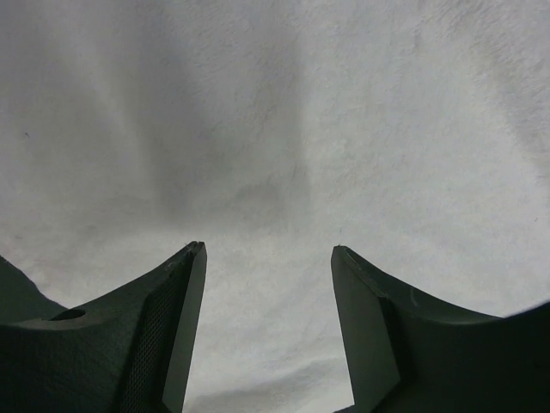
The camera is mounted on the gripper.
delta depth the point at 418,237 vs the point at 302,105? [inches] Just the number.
2.8
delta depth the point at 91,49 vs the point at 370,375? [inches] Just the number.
1.3
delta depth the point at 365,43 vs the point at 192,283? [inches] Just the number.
1.0
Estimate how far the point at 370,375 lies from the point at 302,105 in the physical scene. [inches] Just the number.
4.5
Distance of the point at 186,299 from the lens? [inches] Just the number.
4.5
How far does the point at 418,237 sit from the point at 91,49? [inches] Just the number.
8.3
